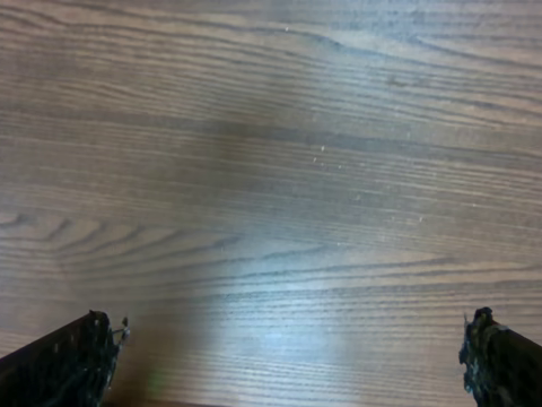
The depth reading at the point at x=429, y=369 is 13.1 inches.
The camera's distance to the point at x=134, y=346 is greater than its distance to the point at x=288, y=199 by 2.2 inches.
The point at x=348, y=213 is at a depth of 11.5 inches.
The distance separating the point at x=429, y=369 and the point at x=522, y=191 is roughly 7.1 inches.
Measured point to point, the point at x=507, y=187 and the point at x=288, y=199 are 6.8 inches apart.
